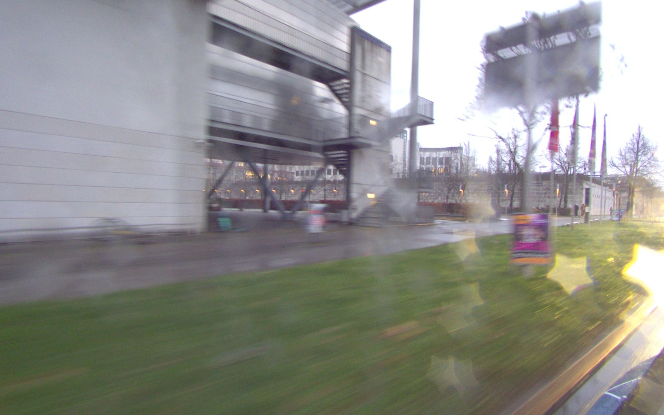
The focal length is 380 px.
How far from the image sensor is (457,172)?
5930 cm

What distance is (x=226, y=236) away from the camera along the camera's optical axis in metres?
13.0

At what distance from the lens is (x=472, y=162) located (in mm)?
62637

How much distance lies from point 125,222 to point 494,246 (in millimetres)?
11567

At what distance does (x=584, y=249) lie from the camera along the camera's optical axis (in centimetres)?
1108

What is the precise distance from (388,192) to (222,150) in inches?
401

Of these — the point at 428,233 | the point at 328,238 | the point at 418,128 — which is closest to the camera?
the point at 328,238

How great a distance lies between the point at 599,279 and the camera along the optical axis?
660 cm

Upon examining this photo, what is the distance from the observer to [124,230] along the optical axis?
11244mm

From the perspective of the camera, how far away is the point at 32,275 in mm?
6270

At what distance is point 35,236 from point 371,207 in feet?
51.3

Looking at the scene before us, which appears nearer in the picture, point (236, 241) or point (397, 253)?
point (397, 253)

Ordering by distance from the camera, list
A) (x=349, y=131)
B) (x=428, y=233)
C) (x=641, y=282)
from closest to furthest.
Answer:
(x=641, y=282), (x=428, y=233), (x=349, y=131)

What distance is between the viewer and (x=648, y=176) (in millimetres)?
44814

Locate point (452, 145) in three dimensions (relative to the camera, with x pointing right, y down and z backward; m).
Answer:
(18.67, -9.26, -59.48)

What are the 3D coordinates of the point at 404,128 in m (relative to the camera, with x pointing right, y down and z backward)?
(3.97, -4.18, -20.88)

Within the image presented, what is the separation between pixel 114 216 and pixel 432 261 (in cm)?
978

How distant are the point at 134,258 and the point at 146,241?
9.61ft

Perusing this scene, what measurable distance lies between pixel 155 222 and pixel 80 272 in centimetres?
626

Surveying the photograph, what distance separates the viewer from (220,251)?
31.3 feet

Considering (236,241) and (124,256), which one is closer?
(124,256)

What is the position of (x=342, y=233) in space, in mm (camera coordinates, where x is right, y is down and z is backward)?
(432, 1004, -15488)

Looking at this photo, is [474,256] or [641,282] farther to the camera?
[474,256]
